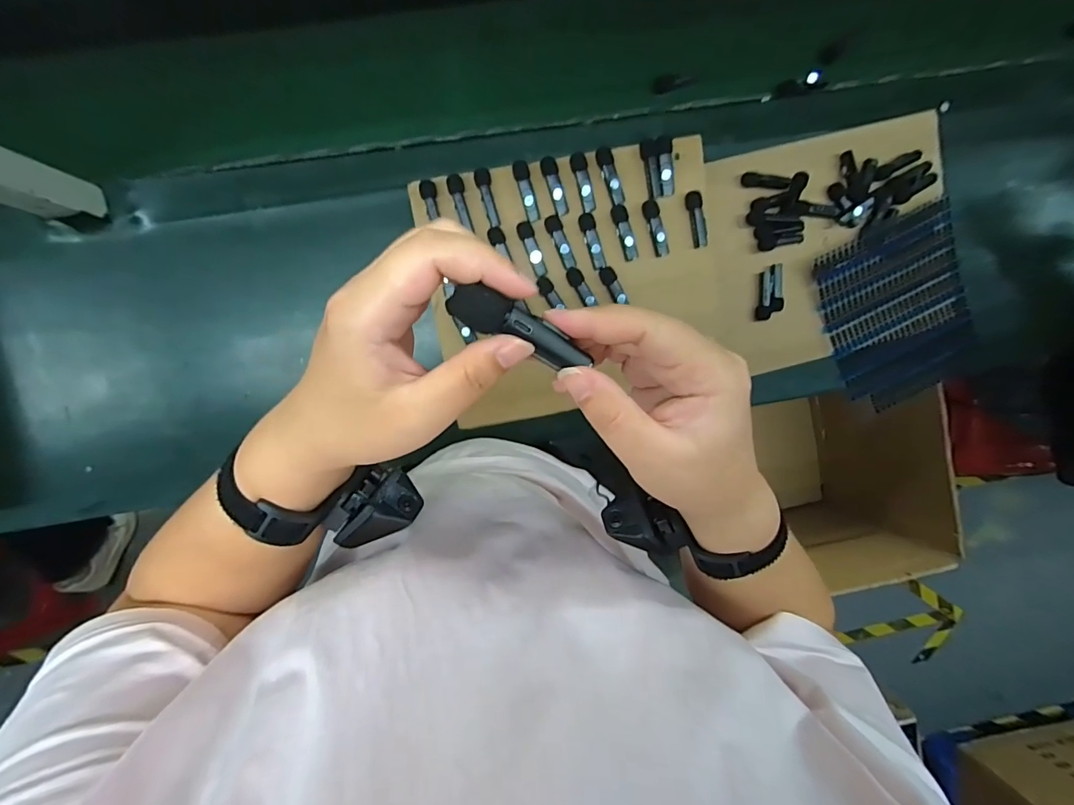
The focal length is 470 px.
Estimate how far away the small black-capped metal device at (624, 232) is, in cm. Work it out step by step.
Edges: (616, 204), (633, 260)
Actual span across the view ≈ 6.9 cm
Span in the image = √((633 - 616)² + (260 - 204)²) = 59 px
Depth = focal length × actual span / span in the image = 470 × 6.9 / 59 = 55.0 cm
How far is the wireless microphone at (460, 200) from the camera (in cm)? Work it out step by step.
Edges: (453, 173), (466, 228)
Actual span across the view ≈ 6.4 cm
Span in the image = √((466 - 453)² + (228 - 173)²) = 57 px
Depth = focal length × actual span / span in the image = 470 × 6.4 / 57 = 52.8 cm
